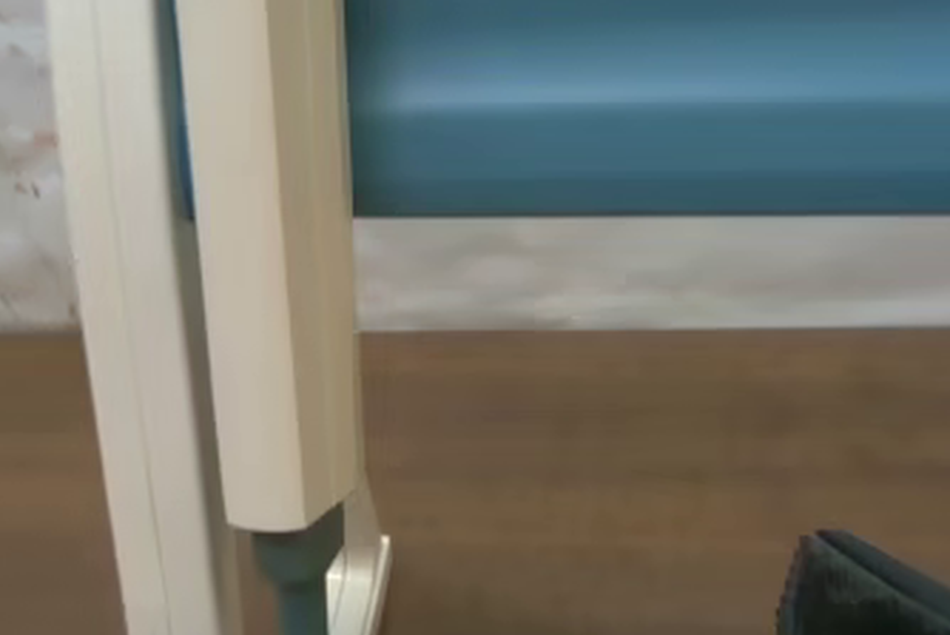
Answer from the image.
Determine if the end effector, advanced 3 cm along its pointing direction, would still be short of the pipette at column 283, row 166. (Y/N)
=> Y
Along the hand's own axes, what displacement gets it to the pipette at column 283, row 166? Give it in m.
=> It's 0.010 m left, 0.022 m up and 0.050 m forward in the gripper's frame.
